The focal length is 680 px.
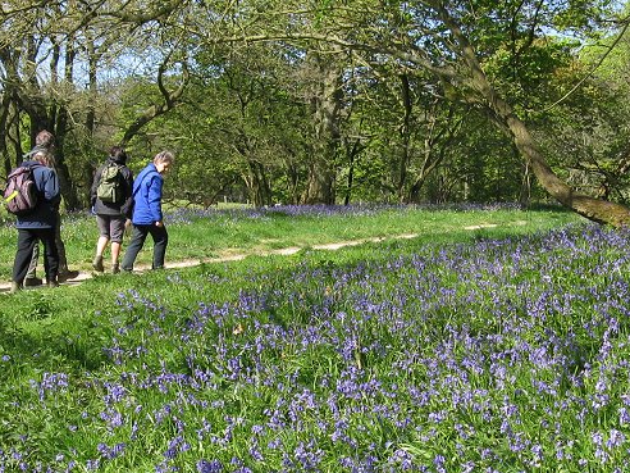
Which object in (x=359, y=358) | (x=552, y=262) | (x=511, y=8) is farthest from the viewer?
(x=511, y=8)

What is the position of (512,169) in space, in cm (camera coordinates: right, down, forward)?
(1197, -402, 4064)

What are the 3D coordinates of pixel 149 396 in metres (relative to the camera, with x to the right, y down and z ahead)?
(-0.99, 0.95, 4.04)

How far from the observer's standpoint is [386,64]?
12261mm

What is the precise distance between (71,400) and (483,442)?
8.68ft

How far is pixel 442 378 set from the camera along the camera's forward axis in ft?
11.8

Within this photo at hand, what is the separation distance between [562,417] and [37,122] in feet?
40.7

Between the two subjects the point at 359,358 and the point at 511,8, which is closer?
the point at 359,358

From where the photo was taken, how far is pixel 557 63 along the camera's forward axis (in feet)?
78.6

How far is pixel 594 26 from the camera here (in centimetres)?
1629

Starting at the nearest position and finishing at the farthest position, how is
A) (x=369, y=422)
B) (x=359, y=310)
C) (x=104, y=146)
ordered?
(x=369, y=422) → (x=359, y=310) → (x=104, y=146)

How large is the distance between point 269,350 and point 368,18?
7.86 meters

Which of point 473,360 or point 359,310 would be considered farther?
point 359,310

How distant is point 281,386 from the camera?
3.87 m

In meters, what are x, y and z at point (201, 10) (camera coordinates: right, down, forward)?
(-1.48, -2.95, 8.87)

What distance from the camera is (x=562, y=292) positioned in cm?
484

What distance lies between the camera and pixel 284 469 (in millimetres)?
2903

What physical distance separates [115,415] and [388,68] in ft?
32.9

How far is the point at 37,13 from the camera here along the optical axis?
710cm

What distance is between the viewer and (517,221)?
21252 mm

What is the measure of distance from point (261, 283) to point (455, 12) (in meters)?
10.6

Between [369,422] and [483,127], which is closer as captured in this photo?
[369,422]

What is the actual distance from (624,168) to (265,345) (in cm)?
3455
